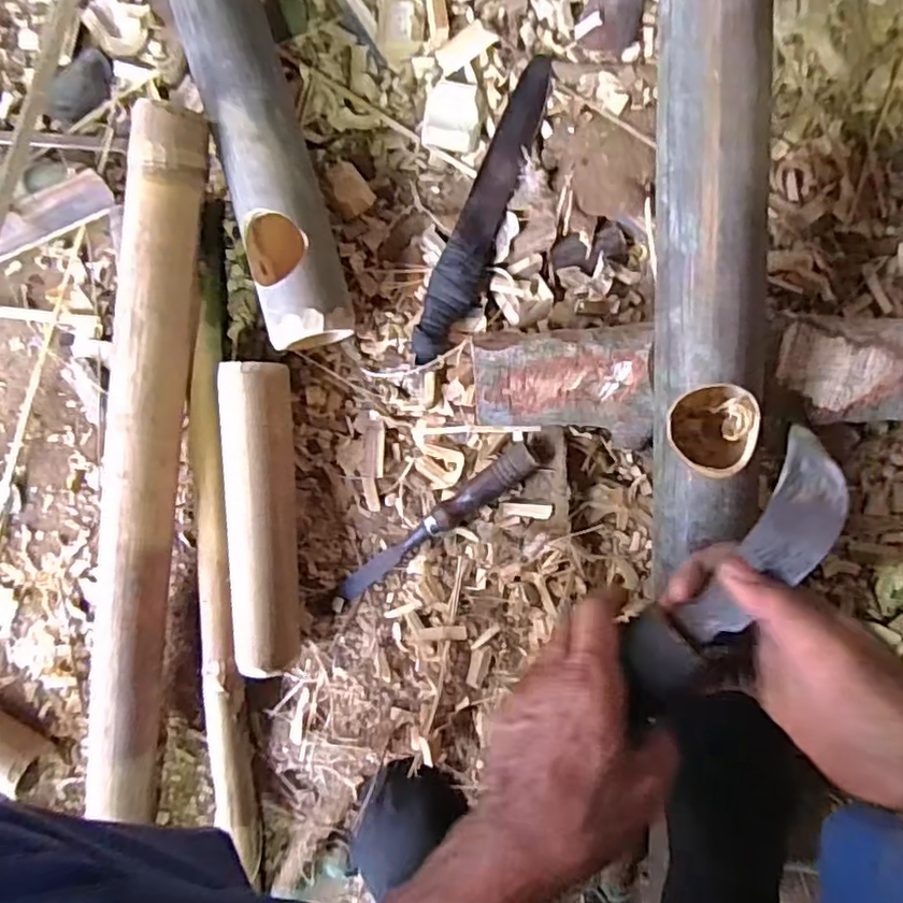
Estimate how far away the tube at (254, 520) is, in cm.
56.7
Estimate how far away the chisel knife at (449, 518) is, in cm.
56.3
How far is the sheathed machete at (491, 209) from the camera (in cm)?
53.9
